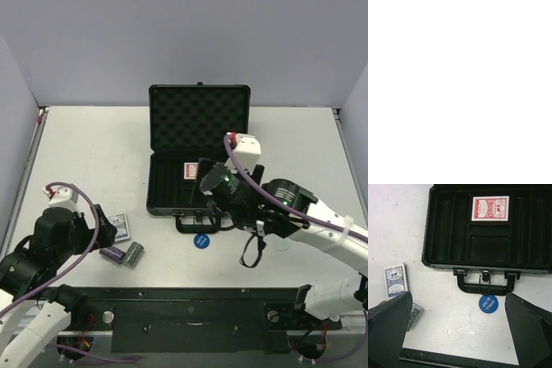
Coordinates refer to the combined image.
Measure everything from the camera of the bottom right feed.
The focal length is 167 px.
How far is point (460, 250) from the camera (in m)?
0.430
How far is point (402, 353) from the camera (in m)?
0.458
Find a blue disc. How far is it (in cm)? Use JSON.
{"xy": [488, 304], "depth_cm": 41.9}
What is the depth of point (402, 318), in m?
0.124
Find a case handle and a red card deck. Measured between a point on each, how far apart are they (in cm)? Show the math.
Case handle: pixel (485, 286), depth ~ 40.5 cm
Red card deck: pixel (490, 207), depth ~ 41.3 cm
Offset in the image plane ~ 19.6 cm
Depth offset = 41.3 - 40.5 = 0.8 cm
Distance = sqrt(offset in the image plane**2 + depth offset**2) = sqrt(19.6**2 + 0.8**2) = 19.6 cm
